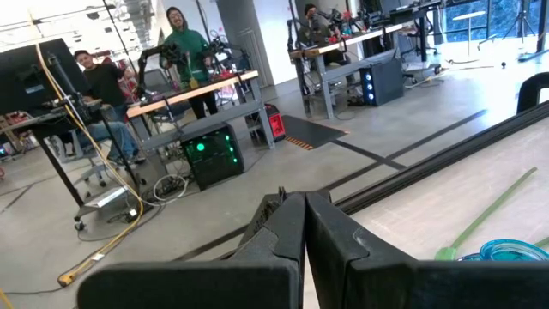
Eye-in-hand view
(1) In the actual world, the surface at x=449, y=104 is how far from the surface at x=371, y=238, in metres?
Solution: 3.42
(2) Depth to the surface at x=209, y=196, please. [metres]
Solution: 2.41
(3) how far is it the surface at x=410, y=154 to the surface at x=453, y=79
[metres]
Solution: 2.18
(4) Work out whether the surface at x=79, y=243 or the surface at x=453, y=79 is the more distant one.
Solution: surface at x=453, y=79
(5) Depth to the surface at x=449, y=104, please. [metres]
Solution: 2.92
